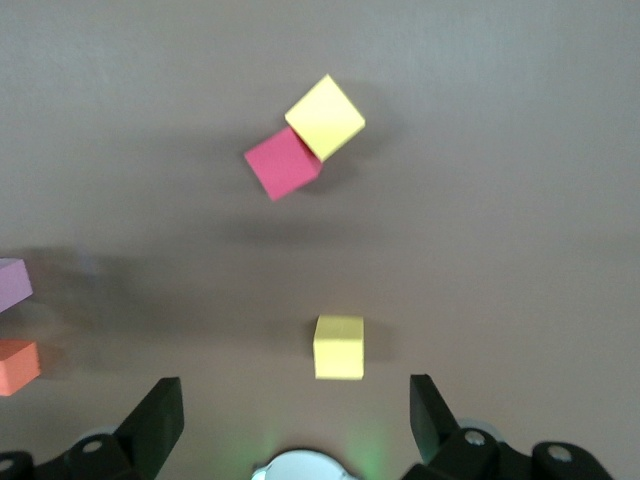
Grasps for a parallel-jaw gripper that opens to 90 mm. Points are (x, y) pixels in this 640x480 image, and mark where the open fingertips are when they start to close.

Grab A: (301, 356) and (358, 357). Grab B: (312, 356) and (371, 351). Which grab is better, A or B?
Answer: B

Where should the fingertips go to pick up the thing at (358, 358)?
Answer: [[310, 344], [372, 345]]

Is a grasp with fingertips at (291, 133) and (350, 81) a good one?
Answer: Yes

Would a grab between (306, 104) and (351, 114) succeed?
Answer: No

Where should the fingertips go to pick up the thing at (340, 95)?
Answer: [[300, 142], [357, 91]]

